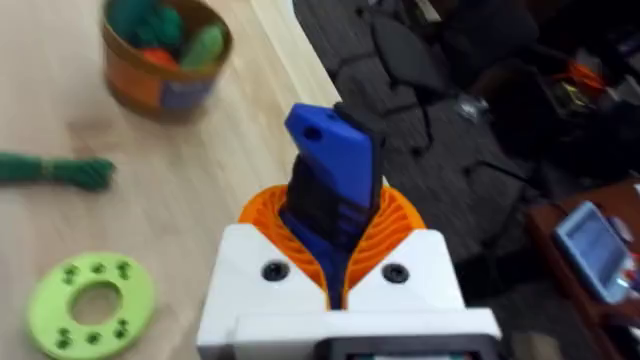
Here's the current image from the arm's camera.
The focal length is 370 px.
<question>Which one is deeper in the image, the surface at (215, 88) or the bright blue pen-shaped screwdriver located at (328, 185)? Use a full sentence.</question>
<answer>For the bright blue pen-shaped screwdriver located at (328, 185) versus the surface at (215, 88), the deeper object is the surface at (215, 88).</answer>
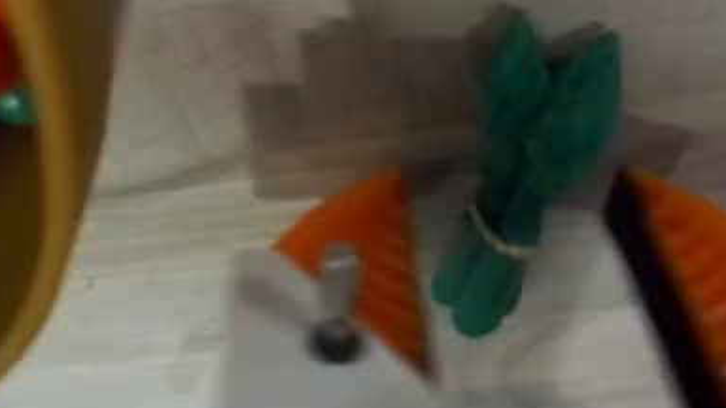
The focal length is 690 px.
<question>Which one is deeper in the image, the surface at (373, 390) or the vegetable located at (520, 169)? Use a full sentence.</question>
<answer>For the vegetable located at (520, 169) versus the surface at (373, 390), the deeper object is the vegetable located at (520, 169).</answer>
